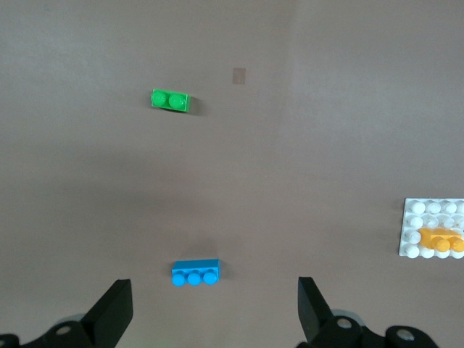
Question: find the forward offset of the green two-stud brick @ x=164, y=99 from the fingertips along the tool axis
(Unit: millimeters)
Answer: 349

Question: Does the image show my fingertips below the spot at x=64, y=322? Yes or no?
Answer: no

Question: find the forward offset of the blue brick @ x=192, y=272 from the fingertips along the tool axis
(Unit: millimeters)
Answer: 400

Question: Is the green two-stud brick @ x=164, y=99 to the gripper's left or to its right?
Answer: left

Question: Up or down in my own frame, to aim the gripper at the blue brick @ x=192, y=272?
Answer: down

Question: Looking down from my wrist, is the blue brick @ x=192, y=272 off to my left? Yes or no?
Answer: yes

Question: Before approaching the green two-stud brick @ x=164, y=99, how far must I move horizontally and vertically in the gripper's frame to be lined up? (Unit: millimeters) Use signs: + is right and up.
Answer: (-113, 170)

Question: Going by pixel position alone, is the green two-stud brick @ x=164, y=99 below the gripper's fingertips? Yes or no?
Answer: no

